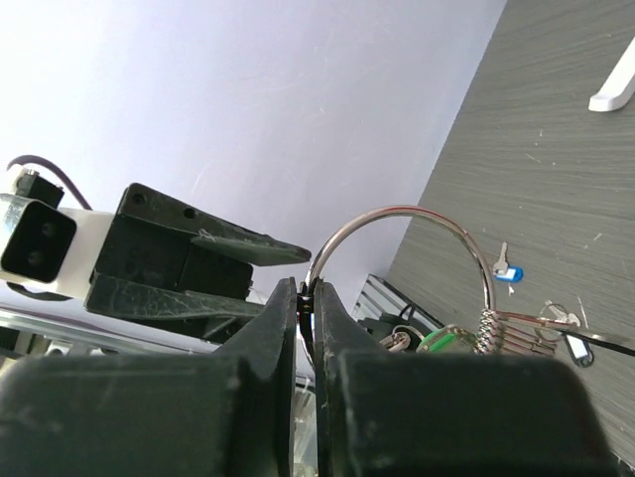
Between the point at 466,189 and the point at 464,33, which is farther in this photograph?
the point at 464,33

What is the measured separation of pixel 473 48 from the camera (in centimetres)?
83.5

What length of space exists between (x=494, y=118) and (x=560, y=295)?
1.173 feet

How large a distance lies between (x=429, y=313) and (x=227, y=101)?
1.762 feet

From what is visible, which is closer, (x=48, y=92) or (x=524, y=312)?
(x=524, y=312)

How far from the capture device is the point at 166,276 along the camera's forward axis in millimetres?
240

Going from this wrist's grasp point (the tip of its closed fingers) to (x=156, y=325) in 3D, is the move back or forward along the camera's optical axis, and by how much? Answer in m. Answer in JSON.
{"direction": "forward", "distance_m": 0.079}

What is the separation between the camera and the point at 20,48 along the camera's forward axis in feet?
2.074

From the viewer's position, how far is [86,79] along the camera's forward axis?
667mm

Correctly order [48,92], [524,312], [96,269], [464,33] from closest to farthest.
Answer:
[96,269] → [524,312] → [48,92] → [464,33]

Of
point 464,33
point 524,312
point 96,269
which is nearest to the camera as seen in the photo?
point 96,269

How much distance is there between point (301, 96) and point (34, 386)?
31.33 inches

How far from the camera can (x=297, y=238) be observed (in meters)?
0.842

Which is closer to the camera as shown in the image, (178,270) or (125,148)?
(178,270)

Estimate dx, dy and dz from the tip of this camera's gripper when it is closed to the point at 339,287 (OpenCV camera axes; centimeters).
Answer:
(6.6, 8.5, 75.0)

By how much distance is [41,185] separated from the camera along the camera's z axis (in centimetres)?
21.5

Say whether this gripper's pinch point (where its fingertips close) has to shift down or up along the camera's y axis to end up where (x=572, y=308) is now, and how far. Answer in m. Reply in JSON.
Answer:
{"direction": "down", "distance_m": 0.058}

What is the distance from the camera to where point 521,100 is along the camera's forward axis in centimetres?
63.8

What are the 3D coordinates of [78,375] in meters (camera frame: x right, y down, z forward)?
(-0.020, 0.011, 0.033)

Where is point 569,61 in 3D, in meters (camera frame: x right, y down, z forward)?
(0.381, -0.269, 0.571)

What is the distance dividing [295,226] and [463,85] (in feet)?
1.579

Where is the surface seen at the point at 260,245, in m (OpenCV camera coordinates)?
(-0.029, 0.002, 0.222)

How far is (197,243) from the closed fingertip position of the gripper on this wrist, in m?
0.116

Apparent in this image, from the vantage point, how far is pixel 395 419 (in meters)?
0.032

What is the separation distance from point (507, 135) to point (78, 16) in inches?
29.06

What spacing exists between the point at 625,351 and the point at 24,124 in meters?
0.908

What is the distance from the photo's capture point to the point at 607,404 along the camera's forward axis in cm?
38.7
